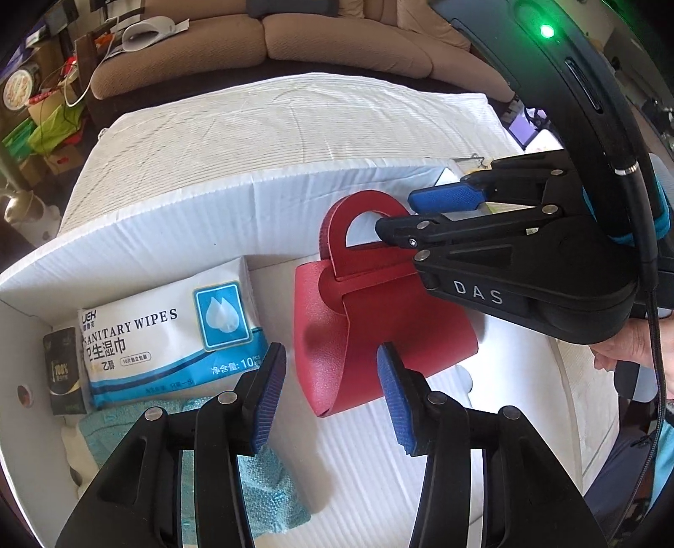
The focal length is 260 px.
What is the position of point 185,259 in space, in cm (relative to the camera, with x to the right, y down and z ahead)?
(-10.0, -1.4, 15.7)

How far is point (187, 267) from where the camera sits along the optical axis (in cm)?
16.5

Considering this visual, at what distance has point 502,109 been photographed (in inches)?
37.92

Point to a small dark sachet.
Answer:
(63, 370)

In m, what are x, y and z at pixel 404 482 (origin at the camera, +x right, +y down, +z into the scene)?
(0.060, 0.165, 0.157)

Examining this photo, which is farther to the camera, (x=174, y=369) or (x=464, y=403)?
(x=464, y=403)

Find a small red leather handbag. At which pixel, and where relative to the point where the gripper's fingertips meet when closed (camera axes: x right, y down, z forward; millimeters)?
(370,320), offset (20, -14, -4)

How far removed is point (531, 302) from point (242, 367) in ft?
0.52

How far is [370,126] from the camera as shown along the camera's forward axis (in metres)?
0.33

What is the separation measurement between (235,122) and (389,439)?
15.41 inches

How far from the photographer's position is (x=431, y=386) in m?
0.19

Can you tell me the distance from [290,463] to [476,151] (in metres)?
0.51

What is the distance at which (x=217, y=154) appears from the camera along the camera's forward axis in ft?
0.83

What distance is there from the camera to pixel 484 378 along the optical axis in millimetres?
171

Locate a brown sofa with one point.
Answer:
(337, 37)

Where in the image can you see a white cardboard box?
(177, 198)

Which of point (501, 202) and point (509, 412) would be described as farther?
point (501, 202)

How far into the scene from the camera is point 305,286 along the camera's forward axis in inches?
5.43

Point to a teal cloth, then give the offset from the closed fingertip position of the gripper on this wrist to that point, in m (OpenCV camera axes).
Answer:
[261,480], offset (-0.046, 0.098, -0.001)

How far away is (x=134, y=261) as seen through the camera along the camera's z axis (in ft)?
0.44

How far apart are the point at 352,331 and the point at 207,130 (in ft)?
1.02

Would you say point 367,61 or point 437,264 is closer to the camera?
point 437,264
